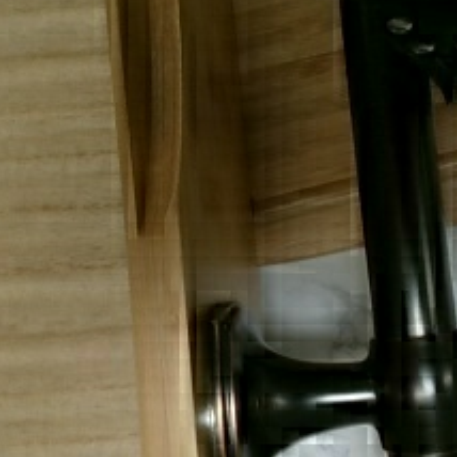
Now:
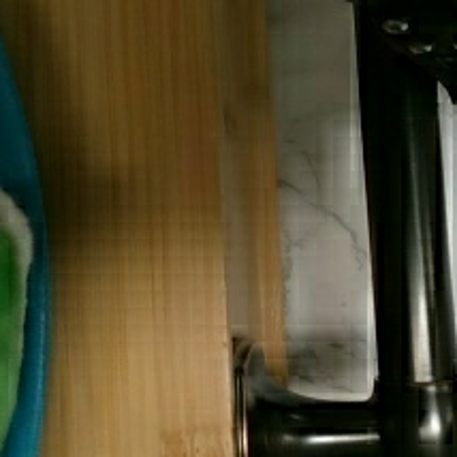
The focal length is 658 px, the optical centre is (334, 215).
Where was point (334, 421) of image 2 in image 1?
moved
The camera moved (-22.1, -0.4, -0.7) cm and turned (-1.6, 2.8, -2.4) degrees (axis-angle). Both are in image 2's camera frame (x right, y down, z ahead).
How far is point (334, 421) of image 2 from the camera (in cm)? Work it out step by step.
Same point in image 1: it moved, so can't triangulate
Estimated depth: about 14.7 cm
